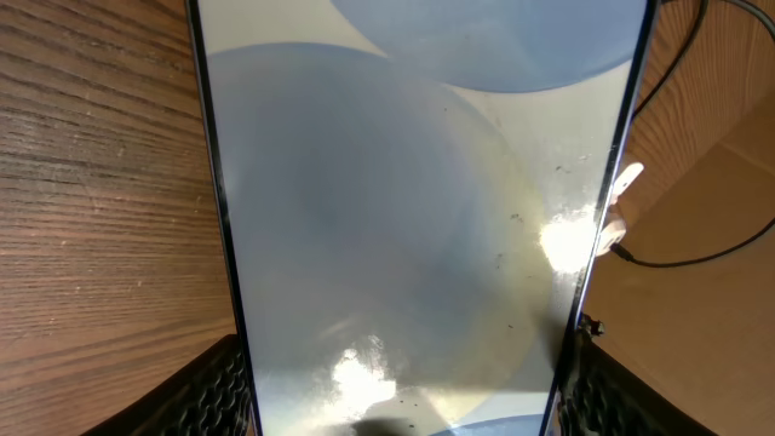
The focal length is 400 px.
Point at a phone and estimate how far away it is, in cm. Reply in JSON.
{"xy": [418, 120], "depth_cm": 7.1}
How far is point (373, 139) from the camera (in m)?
0.072
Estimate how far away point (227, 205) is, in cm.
7.7
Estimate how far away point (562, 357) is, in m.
0.090
